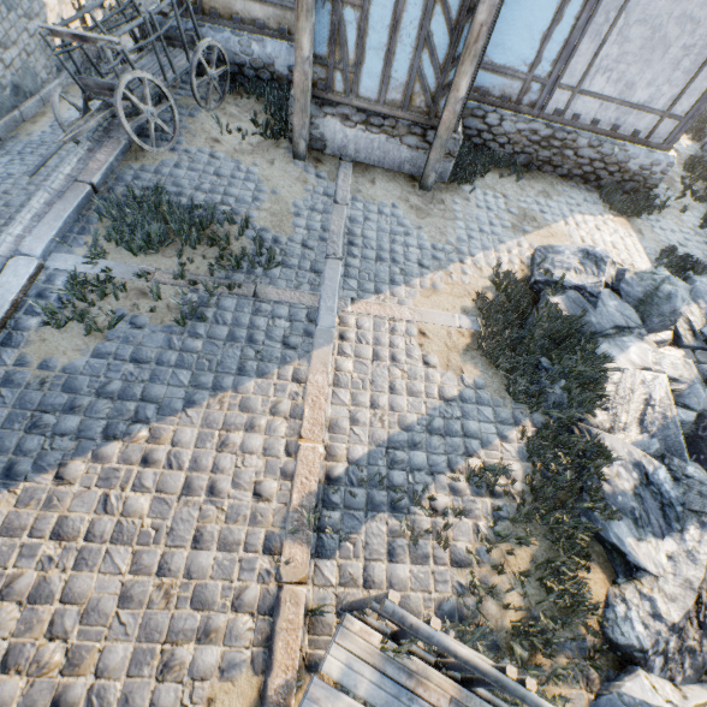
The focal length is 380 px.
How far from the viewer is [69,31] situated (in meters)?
6.20

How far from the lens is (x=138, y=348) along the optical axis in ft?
16.4

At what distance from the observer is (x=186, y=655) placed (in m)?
3.44

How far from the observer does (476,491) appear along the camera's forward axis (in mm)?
4613

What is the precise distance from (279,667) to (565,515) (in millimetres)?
3409

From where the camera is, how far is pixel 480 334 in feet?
19.6

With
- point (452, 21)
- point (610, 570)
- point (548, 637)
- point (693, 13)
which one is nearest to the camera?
point (548, 637)

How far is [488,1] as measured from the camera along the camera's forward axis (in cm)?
534

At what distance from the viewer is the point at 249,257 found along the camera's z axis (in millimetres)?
5867

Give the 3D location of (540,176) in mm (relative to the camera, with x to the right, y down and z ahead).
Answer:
(4405, -4167, 8899)

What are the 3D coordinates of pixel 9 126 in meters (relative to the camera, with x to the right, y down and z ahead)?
(-9.16, -6.04, 10.56)

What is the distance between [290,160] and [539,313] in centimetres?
553

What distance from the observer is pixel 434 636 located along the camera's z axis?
2255 millimetres

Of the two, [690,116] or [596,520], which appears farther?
[690,116]

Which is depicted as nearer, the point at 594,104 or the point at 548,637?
the point at 548,637

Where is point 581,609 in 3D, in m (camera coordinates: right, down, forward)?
(2.37, 2.65, 3.91)

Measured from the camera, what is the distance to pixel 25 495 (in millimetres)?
3933

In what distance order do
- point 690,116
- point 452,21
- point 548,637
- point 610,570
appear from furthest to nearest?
1. point 690,116
2. point 452,21
3. point 610,570
4. point 548,637

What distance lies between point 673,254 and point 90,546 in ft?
34.6

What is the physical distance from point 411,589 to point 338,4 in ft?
26.9

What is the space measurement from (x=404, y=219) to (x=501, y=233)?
6.47 ft

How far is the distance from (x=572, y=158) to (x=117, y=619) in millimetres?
11112
